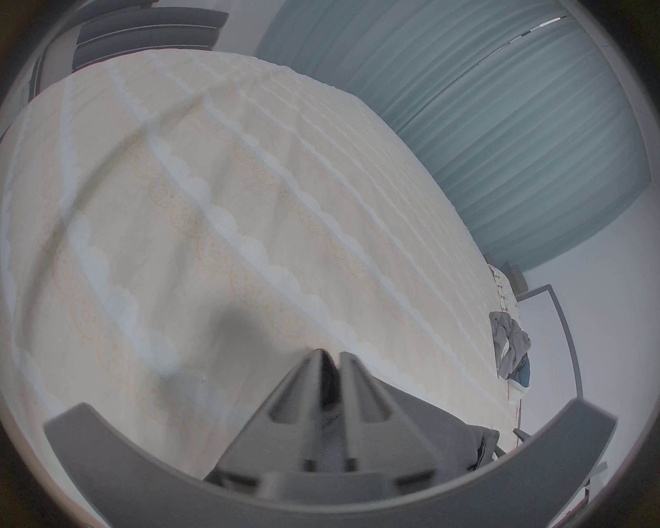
Checking: how far is the spot at pixel 474,207 from my camera right now? Measure in metres. Just the number. 1.126
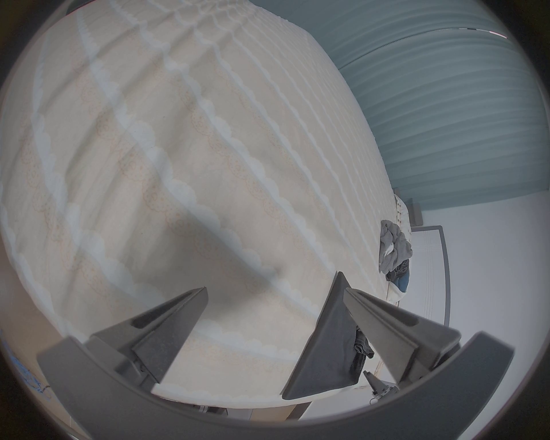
Checking: how far is the spot at pixel 255,300 from my camera right now? Measure in metres. Just the number. 0.139
